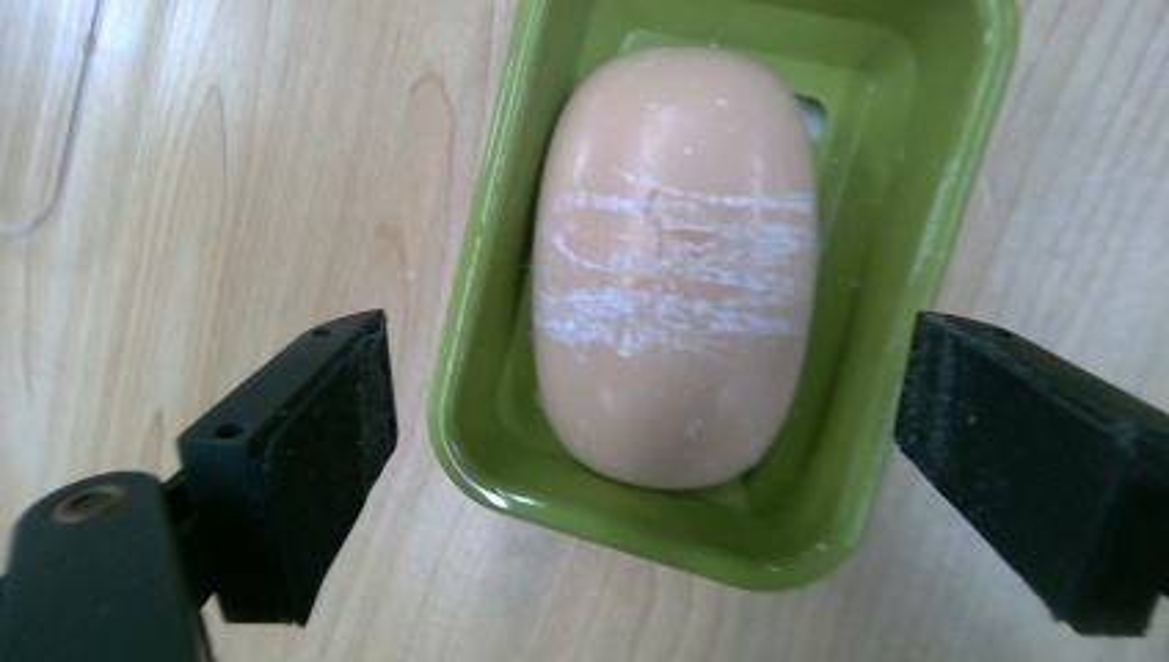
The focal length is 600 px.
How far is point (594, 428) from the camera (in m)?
0.12
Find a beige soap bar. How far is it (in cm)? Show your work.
Pixel: (676, 249)
Opposite edges: (675, 48), (675, 486)
Size in pixels = 486 - 48 = 438 px
Physical size ≈ 8.6 cm
Distance = focal length × physical size / size in pixels = 600 × 8.6 / 438 = 11.8 cm
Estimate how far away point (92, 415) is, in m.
0.18
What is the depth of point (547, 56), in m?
0.12
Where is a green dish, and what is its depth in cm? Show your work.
Pixel: (900, 62)
Opposite edges: (476, 201), (928, 305)
Size in pixels = √((928 - 476)² + (305 - 201)²) = 464 px
Physical size ≈ 8.6 cm
Distance = focal length × physical size / size in pixels = 600 × 8.6 / 464 = 11.1 cm
